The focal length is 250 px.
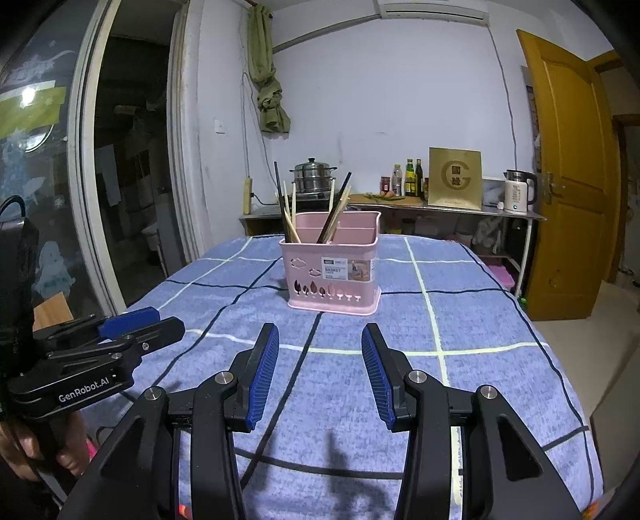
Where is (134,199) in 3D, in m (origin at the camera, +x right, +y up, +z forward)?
(-2.502, 0.937, 2.558)

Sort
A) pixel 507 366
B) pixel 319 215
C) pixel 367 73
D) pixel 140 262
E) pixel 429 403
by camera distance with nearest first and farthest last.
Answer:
pixel 429 403, pixel 507 366, pixel 319 215, pixel 367 73, pixel 140 262

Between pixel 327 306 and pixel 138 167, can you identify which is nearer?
pixel 327 306

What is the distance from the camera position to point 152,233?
217.7 centimetres

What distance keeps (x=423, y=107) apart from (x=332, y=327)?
5.509 ft

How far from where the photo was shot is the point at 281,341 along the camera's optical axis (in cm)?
32.0

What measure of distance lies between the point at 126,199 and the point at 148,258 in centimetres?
90.6

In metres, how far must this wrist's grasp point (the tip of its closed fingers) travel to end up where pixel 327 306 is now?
0.256

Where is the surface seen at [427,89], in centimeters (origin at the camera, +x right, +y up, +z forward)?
(75.4, 123.1, 123.9)

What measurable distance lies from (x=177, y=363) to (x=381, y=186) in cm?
163.4

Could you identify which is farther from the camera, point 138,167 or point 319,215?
point 138,167

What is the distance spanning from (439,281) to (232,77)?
1667 mm

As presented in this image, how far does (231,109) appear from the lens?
1256 mm

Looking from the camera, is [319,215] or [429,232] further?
[429,232]

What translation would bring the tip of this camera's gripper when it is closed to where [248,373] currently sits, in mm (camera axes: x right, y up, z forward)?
(-26, -2, -48)

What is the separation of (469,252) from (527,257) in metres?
0.945

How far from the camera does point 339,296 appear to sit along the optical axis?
1.223 feet

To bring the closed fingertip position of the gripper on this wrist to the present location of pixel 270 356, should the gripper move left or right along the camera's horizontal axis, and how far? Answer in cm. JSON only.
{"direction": "left", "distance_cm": 2.2}

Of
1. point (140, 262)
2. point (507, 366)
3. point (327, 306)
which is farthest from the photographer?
point (140, 262)

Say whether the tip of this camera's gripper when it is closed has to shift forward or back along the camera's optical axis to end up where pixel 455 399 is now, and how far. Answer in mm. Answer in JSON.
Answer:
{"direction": "back", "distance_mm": 62}

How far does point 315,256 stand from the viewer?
357 mm

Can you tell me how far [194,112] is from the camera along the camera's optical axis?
103.7 centimetres

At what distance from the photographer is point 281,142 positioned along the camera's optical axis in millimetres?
1735

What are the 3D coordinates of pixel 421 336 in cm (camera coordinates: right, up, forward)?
(13.6, -9.0, 29.6)

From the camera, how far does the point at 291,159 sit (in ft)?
5.816

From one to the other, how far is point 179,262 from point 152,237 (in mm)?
794

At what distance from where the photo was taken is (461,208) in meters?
1.120
